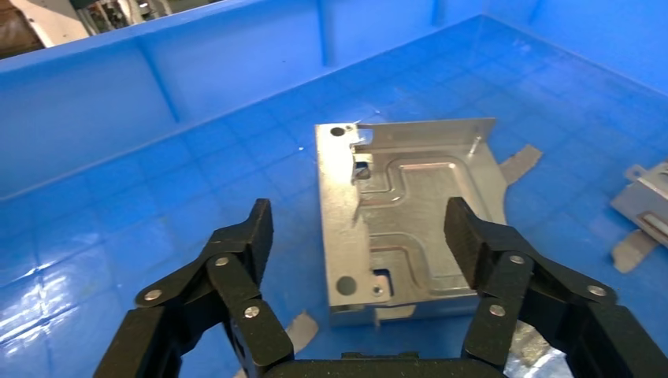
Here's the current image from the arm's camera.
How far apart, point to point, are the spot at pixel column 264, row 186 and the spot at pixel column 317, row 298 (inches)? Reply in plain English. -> The straight-line distance between the spot at pixel column 264, row 186 and the spot at pixel column 317, row 298 is 5.0 in.
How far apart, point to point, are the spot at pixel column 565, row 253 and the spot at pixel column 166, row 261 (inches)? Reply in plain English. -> The straight-line distance between the spot at pixel column 565, row 253 and the spot at pixel column 166, row 261 is 12.8 in.
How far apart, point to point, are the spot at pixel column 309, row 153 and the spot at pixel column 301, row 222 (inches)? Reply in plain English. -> The straight-line distance between the spot at pixel column 309, row 153 and the spot at pixel column 301, row 222 is 3.5 in.
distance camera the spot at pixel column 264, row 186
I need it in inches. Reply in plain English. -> In this image, the depth of the spot at pixel column 264, row 186 is roughly 13.0 in.
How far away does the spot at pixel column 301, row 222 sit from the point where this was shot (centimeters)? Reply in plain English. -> From the lens, the spot at pixel column 301, row 222 is about 30.2 cm away.
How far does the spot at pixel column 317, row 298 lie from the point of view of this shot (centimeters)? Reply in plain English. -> From the lens, the spot at pixel column 317, row 298 is about 25.6 cm away.
